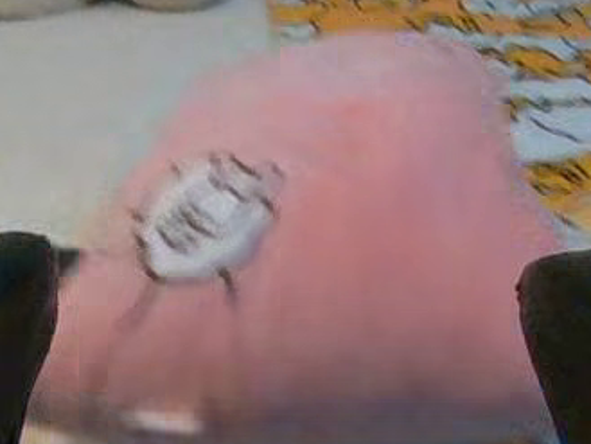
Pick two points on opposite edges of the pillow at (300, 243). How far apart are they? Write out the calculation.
Actual size ~ 19.8 cm
Endpoints: (94, 243), (557, 243)
Apparent size = 557 - 94 = 463 px
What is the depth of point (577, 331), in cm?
8.7
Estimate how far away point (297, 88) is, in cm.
37.7
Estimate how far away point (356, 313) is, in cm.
26.8
